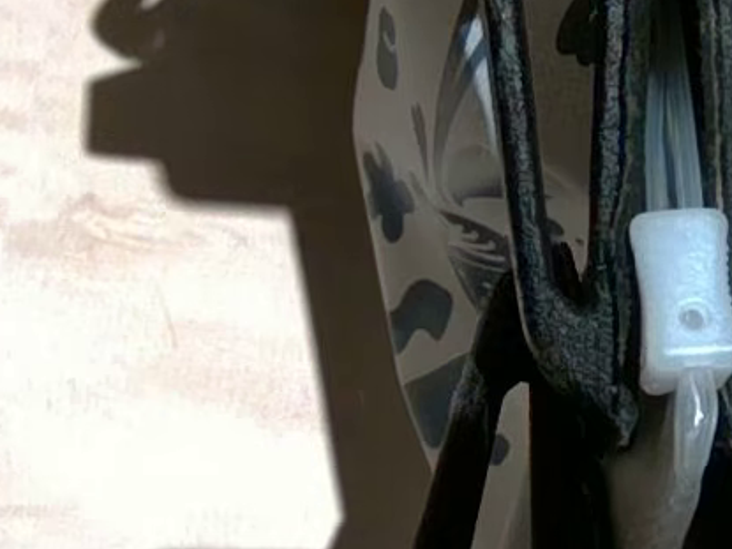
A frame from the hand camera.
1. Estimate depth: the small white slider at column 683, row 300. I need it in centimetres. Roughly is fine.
8 centimetres.
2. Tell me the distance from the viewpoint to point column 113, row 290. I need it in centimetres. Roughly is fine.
22 centimetres.
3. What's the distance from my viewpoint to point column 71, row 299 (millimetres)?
219 millimetres.
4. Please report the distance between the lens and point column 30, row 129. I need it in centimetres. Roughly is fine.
23 centimetres.
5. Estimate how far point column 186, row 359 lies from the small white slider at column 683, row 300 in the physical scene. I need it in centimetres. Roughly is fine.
15 centimetres.
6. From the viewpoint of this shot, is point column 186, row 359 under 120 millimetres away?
No.
